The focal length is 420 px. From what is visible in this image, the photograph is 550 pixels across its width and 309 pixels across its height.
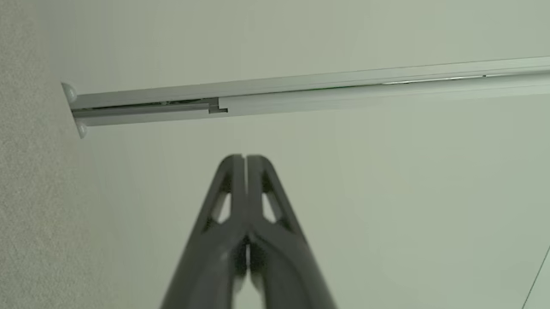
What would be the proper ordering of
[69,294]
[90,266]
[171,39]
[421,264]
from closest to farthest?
[69,294], [90,266], [171,39], [421,264]

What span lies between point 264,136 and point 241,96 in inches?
3.86

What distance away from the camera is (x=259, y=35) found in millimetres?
712

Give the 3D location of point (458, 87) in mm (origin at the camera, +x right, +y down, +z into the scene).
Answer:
(354, -129, 804)

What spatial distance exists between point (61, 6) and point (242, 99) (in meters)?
0.34

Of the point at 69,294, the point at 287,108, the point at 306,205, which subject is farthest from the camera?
the point at 306,205

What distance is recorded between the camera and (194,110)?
776 mm

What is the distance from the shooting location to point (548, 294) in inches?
47.86

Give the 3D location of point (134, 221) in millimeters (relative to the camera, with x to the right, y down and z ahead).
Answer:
(-300, 145, 894)

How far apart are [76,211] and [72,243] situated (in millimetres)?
34

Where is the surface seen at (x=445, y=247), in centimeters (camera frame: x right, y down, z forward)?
(42.8, 23.1, 106.1)

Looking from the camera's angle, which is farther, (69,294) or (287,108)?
(287,108)

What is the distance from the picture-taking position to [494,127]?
876mm

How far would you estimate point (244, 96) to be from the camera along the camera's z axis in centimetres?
77.4

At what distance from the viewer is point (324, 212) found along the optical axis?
94.9cm

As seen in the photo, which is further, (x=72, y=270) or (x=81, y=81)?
(x=81, y=81)

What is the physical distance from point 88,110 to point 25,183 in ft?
1.68

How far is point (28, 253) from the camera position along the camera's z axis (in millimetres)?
281

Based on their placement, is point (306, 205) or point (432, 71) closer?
point (432, 71)

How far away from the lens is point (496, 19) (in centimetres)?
74.6

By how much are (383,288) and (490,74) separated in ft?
2.00

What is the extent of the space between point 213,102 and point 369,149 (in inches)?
13.26

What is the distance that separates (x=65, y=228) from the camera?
1.140 feet
